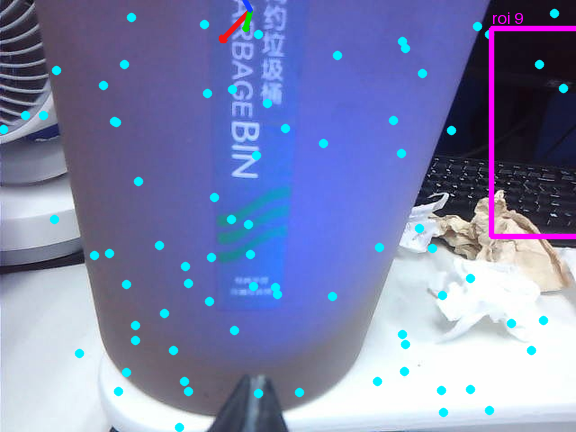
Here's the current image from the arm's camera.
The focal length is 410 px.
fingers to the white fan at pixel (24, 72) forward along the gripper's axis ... 246 mm
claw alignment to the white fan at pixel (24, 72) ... left: 192 mm; up: 27 mm
